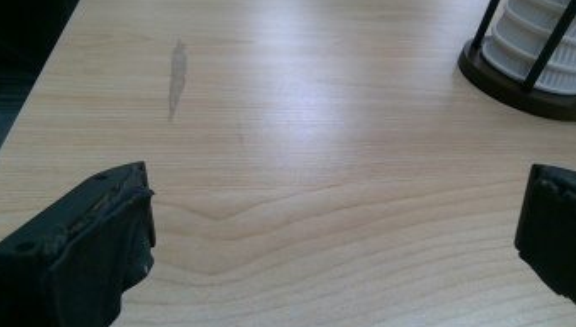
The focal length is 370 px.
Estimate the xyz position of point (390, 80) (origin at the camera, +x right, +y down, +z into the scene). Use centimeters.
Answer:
(7.2, -5.8, 25.6)

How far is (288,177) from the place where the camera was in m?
0.173

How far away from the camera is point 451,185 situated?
0.597 ft

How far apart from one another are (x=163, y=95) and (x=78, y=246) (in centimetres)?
15.9

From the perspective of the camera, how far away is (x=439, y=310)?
5.14 inches

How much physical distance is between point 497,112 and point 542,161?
4.8 cm

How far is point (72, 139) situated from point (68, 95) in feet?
0.124

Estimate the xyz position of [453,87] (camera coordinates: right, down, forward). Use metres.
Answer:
(0.118, -0.054, 0.260)

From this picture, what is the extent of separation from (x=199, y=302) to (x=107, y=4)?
0.852 ft

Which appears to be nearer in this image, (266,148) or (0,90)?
(266,148)

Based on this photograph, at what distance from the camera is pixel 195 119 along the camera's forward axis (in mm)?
196

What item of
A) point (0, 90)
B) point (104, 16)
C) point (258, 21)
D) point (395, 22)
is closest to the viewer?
point (104, 16)

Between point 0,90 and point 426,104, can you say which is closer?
point 426,104

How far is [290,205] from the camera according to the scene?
0.524 ft

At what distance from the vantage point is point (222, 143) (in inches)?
7.26

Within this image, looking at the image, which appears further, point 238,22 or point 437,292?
point 238,22

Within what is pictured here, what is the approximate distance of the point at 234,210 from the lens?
0.506ft

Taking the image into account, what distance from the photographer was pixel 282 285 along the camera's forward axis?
0.431 feet

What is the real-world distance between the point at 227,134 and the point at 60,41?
0.138 metres

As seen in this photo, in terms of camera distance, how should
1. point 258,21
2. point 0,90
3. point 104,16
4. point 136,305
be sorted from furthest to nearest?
point 0,90, point 258,21, point 104,16, point 136,305

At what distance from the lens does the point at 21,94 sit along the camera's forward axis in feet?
3.677

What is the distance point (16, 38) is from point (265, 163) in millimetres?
1126

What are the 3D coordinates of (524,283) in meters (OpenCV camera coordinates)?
(0.095, 0.048, 0.143)
